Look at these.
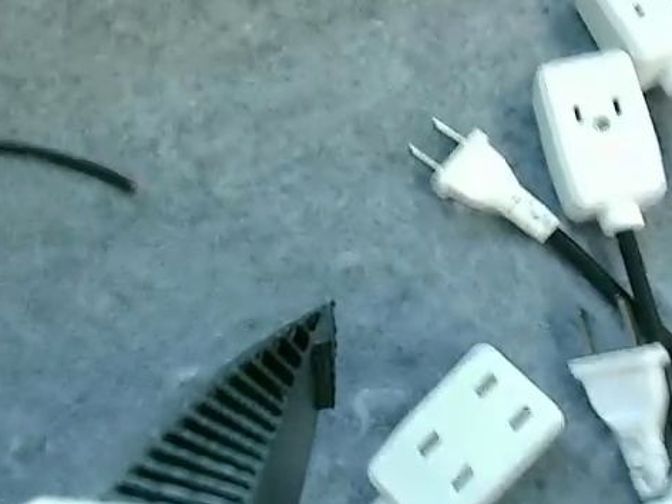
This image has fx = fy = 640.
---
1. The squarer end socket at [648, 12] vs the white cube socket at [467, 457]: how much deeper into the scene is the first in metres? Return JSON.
{"value_m": 0.03}
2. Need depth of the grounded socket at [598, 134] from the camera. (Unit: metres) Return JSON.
{"value_m": 0.19}
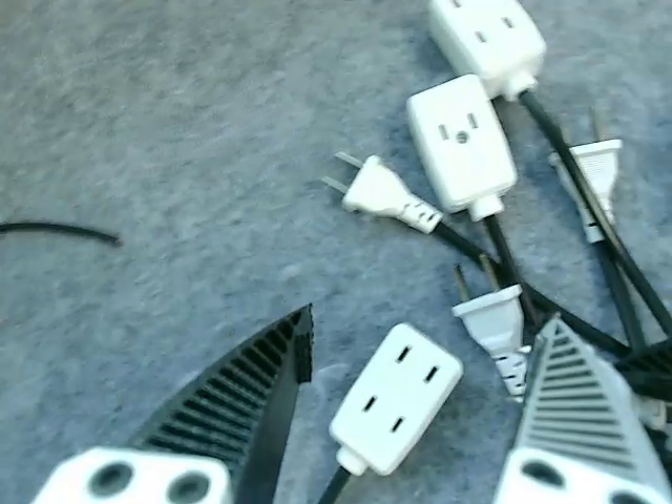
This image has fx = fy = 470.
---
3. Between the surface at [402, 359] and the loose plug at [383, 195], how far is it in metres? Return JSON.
{"value_m": 0.07}
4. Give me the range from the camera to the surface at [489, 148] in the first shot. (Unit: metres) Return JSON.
{"value_m": 0.20}
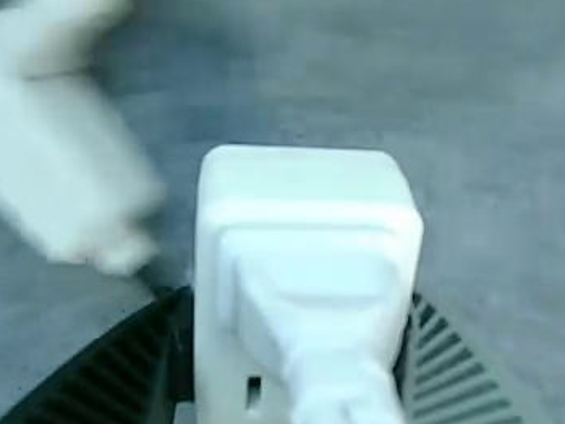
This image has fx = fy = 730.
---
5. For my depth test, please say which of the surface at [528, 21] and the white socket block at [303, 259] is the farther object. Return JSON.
{"value": "surface at [528, 21]"}
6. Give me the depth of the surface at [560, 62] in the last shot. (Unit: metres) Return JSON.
{"value_m": 0.14}
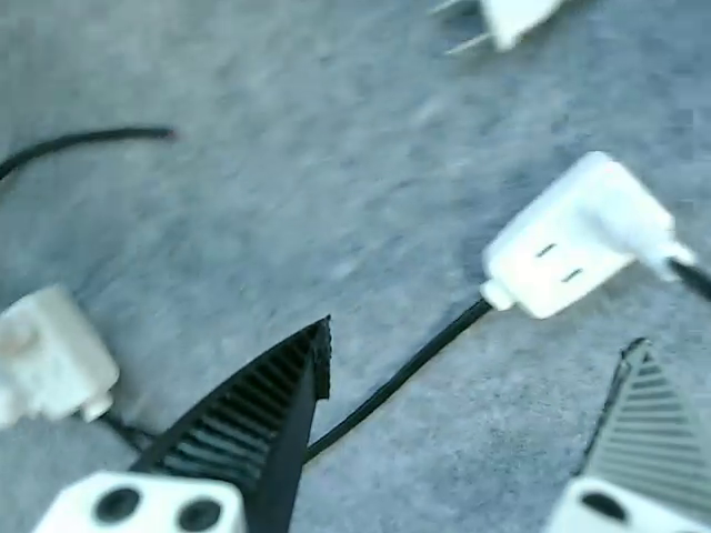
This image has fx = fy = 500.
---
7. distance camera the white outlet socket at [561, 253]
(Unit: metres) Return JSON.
{"value_m": 0.17}
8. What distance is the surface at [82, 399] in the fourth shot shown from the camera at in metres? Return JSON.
{"value_m": 0.22}
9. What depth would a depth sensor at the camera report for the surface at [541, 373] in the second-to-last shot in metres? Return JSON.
{"value_m": 0.16}
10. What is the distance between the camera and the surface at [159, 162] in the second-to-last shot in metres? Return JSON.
{"value_m": 0.16}
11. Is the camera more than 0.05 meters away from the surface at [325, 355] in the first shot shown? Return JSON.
{"value": true}
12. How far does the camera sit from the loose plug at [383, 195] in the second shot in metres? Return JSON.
{"value_m": 0.20}
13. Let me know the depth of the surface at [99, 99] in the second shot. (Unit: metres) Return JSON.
{"value_m": 0.25}
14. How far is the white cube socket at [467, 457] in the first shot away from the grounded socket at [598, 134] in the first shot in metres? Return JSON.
{"value_m": 0.10}
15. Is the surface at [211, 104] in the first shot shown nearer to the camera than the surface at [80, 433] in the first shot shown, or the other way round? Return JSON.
{"value": "surface at [80, 433] in the first shot shown"}
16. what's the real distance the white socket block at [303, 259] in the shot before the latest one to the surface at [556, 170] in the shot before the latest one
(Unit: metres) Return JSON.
{"value_m": 0.07}
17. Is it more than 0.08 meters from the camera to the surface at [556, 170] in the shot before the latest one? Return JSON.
{"value": true}
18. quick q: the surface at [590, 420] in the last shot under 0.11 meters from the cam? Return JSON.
{"value": false}
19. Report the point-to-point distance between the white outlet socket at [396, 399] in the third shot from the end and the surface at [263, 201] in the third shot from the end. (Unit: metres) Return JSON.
{"value_m": 0.11}
